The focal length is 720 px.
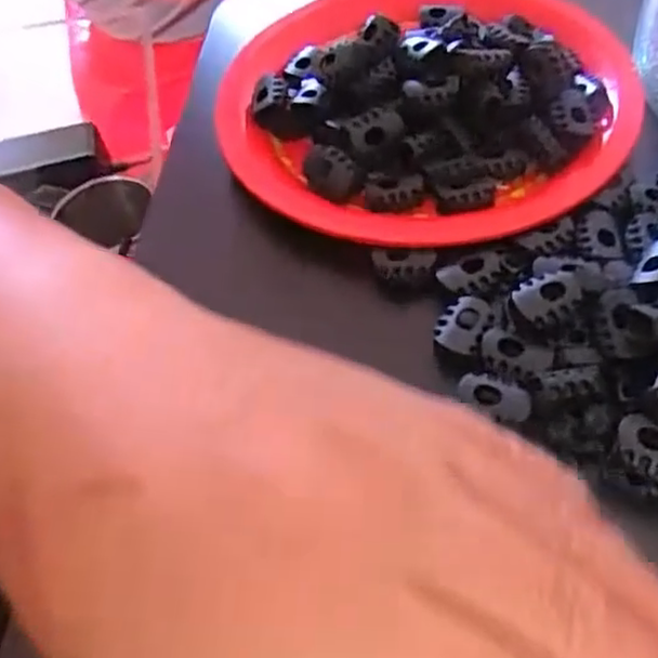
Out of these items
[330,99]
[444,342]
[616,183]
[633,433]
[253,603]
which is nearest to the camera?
[253,603]

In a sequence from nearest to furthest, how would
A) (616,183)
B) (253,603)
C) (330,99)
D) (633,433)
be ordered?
(253,603) → (633,433) → (616,183) → (330,99)

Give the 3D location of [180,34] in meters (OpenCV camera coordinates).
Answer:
(-0.160, -0.321, 0.777)

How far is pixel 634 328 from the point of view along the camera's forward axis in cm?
20.2

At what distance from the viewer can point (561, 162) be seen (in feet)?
0.834

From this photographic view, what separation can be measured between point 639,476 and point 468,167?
0.129 m

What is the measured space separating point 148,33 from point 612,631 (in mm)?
792

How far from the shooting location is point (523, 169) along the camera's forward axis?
0.853ft

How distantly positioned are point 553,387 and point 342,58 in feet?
0.505

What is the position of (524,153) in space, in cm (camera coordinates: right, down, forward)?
(7.3, -6.6, 25.9)

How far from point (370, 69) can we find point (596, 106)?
88mm

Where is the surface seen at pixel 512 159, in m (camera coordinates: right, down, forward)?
(0.068, -0.063, 0.260)

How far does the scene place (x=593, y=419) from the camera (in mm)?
193

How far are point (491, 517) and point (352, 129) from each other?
17.4 centimetres

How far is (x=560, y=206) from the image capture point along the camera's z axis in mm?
240

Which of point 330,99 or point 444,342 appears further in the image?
point 330,99

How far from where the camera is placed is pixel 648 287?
8.06 inches

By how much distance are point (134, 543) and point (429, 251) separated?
144mm

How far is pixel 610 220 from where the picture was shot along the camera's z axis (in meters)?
0.234

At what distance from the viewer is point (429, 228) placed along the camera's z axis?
240 millimetres

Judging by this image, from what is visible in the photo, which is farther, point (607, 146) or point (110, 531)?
point (607, 146)

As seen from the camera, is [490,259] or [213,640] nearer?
[213,640]

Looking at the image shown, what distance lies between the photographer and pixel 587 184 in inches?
9.59
